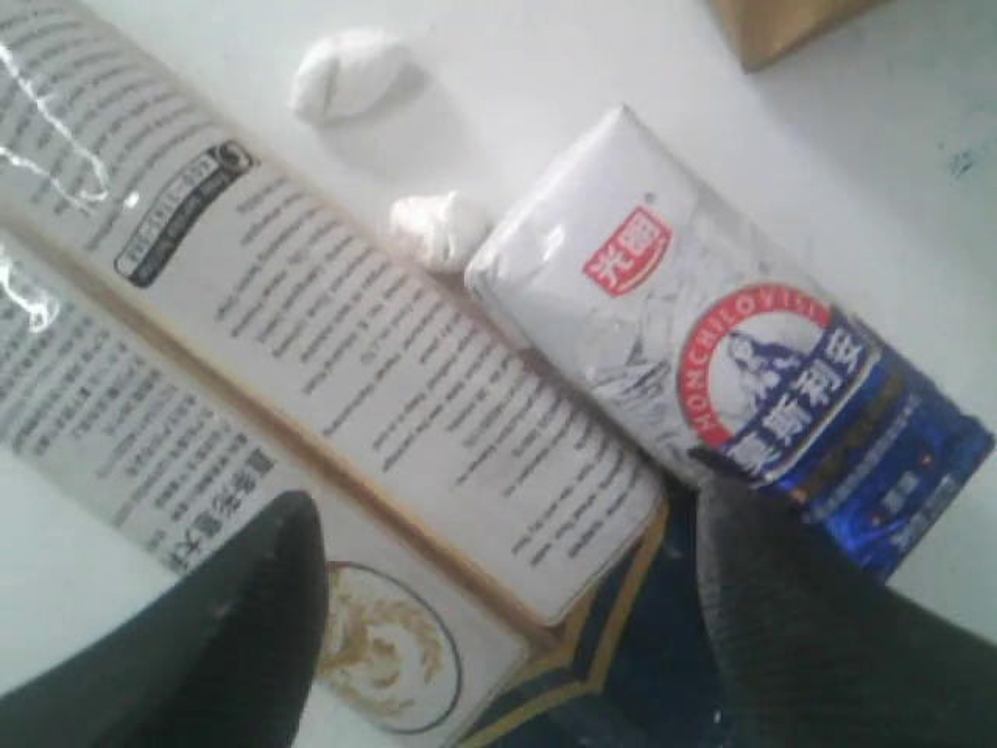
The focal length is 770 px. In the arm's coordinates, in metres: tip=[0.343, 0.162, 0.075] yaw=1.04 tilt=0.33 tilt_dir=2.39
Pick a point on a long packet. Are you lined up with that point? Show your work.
Long packet: at (670, 310)
Spot straight below the gripper: (486, 498)
Gap right in the picture ~ 0.031 m
Gap up in the picture ~ 0.039 m
Picture right, in the arm's axes = (cos(yaw), sin(yaw)) = (cos(1.04), sin(1.04)) = (0.506, 0.862)
Picture up, in the arm's axes = (-sin(yaw), cos(yaw)) = (-0.862, 0.506)
Move = gap right * picture right + gap up * picture up = 0.031 * (0.506, 0.862) + 0.039 * (-0.862, 0.506) = (-0.018, 0.046) m
Goal = tip + move = (0.343, 0.162) + (-0.018, 0.046) = (0.325, 0.208) m
Distance to move = sqrt((-0.018)**2 + 0.046**2) = 0.049 m
Lined up (within 0.02 m)? 0.049 >= 0.02, so no
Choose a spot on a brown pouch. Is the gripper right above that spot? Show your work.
Brown pouch: at (767, 30)
Spot straight below the gripper: (486, 498)
Gap right in the picture ~ 0.062 m
Gap up in the picture ~ 0.102 m
Picture right, in the arm's axes = (cos(yaw), sin(yaw)) = (cos(1.04), sin(1.04)) = (0.506, 0.862)
Picture up, in the arm's axes = (-sin(yaw), cos(yaw)) = (-0.862, 0.506)
Move = gap right * picture right + gap up * picture up = 0.062 * (0.506, 0.862) + 0.102 * (-0.862, 0.506) = (-0.057, 0.105) m
Goal = tip + move = (0.343, 0.162) + (-0.057, 0.105) = (0.286, 0.267) m
Distance to move = sqrt((-0.057)**2 + 0.105**2) = 0.119 m
Lined up (within 0.02 m)? 0.119 >= 0.02, so no
